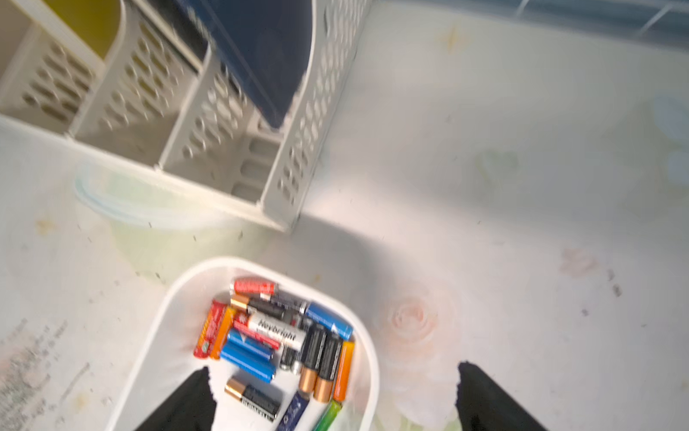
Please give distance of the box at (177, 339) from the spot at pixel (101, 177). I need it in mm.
approximately 207 mm

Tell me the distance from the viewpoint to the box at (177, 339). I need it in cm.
approximately 23.6 cm

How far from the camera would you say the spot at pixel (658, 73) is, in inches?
approximately 12.4 in

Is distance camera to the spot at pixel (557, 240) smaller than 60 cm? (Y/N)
Y

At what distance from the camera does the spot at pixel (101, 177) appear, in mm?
approximately 311 mm

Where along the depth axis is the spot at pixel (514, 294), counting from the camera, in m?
approximately 0.268 m

